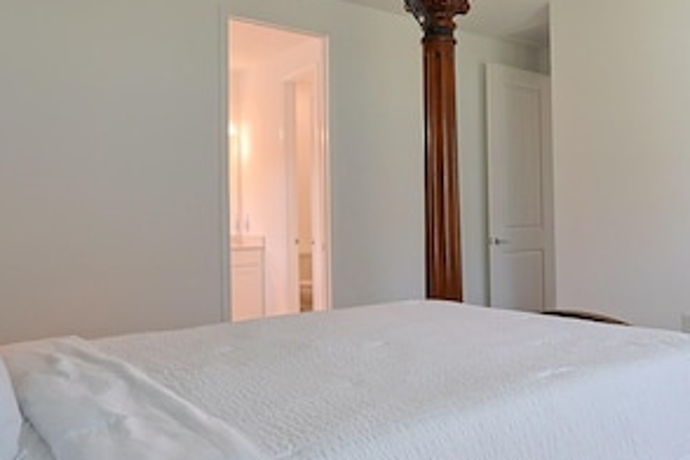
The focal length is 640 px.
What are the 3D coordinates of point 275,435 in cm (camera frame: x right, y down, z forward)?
(-10, 35, 119)

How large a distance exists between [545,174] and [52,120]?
3.57 m

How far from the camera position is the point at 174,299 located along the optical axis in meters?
4.06

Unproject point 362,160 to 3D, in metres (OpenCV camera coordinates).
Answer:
(0.16, -0.49, 4.63)

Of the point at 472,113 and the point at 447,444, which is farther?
the point at 472,113

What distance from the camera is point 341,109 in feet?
14.9

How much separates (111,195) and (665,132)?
126 inches

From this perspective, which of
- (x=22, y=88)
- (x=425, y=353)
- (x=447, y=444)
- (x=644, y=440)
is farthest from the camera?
(x=22, y=88)

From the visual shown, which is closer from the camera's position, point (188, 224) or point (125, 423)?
point (125, 423)

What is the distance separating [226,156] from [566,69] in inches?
92.2

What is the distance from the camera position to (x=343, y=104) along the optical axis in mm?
4558

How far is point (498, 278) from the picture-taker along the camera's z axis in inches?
203

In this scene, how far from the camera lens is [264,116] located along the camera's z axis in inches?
234

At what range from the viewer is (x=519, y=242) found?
5.22 m

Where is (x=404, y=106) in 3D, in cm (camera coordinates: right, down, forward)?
(47, -92, 478)

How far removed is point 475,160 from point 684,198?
190 centimetres

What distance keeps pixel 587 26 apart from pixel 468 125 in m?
1.30

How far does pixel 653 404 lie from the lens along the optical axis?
142 centimetres

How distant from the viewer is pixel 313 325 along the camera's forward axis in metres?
2.41

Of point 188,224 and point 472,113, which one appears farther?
point 472,113

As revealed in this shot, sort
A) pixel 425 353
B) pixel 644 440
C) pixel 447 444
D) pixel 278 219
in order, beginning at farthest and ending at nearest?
pixel 278 219 > pixel 425 353 > pixel 644 440 > pixel 447 444

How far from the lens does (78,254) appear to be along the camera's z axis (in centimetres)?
381

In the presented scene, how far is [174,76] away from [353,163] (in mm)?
1236
